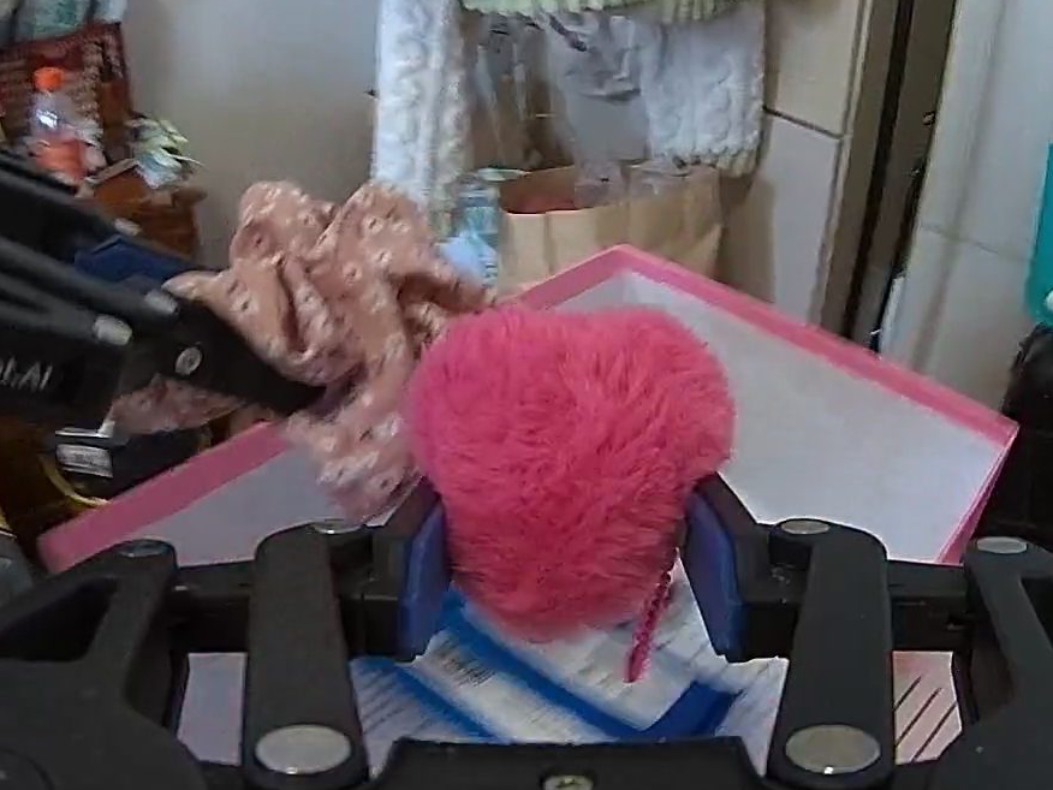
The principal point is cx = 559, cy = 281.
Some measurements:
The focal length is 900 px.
Measured from the camera, what are the coordinates of the pink fluffy ball along x right, y down, z forward? Please use mm.
=> 0, 21, 131
